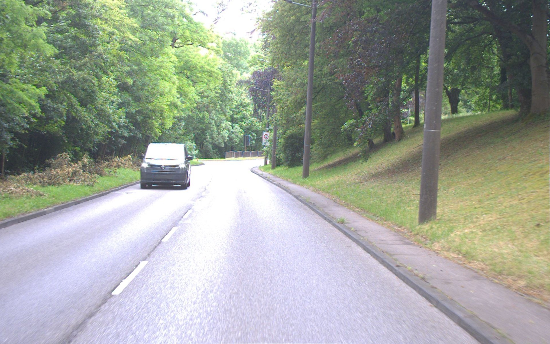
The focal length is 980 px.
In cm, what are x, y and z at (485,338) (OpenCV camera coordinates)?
(171, 136, 792)

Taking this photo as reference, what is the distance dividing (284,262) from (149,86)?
158 feet

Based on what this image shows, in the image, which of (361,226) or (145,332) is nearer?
(145,332)

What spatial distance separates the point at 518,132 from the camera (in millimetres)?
33837

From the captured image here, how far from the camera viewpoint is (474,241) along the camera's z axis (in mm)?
15144

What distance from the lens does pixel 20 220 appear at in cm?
1969

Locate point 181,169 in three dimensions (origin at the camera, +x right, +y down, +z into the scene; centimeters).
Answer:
(-376, 3, 4018)

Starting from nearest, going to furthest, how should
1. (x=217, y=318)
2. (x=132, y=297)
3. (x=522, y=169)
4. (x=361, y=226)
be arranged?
(x=217, y=318)
(x=132, y=297)
(x=361, y=226)
(x=522, y=169)

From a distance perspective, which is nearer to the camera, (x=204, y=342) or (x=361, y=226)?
(x=204, y=342)

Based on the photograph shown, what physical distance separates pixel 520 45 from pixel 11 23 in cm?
2093

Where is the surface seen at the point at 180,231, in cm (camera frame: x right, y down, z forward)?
(-175, 119, 1863)

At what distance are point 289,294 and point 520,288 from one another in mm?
2627

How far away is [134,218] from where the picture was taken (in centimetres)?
2208

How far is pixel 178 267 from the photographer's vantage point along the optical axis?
12.9 meters

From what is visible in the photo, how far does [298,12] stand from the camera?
54769 mm

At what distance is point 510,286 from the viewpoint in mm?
10985

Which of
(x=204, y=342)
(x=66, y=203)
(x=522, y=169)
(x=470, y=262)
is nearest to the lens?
(x=204, y=342)

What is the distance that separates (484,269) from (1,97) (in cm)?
1613

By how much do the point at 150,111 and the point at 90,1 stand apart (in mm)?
27451

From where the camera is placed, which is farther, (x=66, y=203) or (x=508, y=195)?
(x=66, y=203)

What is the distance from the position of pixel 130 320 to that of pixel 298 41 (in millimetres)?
46842

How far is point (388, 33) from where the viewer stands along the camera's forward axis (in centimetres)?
3329

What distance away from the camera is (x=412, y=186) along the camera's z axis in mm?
29028
